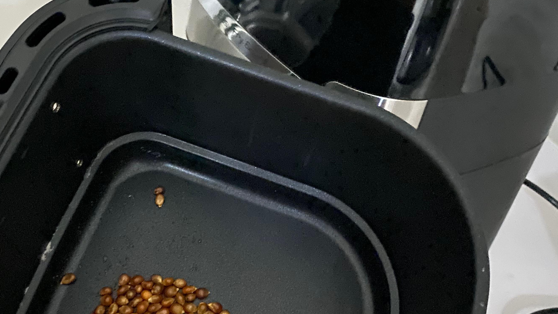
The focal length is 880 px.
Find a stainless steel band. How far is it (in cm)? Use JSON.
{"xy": [263, 56], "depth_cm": 43.4}
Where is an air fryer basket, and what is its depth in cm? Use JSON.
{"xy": [227, 259], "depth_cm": 45.1}
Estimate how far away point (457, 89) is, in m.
0.399
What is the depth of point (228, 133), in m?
0.451
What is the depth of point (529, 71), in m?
0.406
